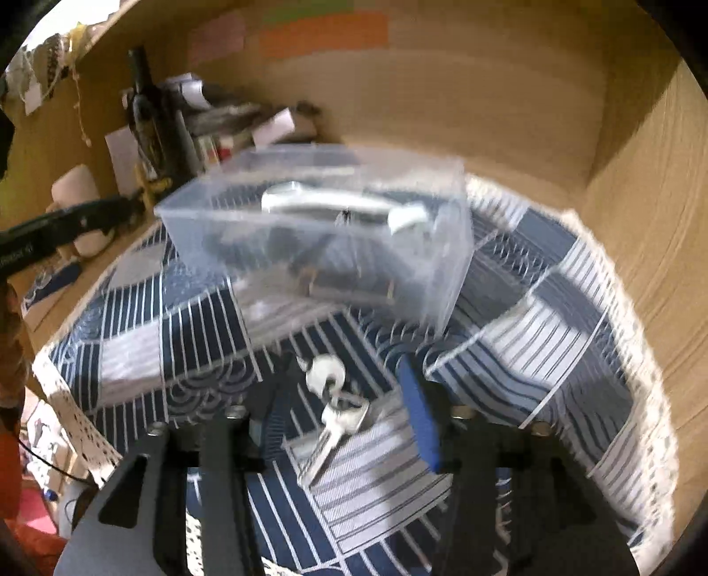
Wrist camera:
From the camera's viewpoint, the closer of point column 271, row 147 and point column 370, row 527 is point column 370, row 527.
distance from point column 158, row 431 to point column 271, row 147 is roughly 31.2 cm
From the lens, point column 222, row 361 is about 17.4 cm away.
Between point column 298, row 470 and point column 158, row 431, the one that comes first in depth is point column 158, row 431.
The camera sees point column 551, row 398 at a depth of 11.9 cm.
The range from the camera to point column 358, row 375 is 16.5 cm.
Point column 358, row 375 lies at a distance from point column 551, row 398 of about 12.3 cm.
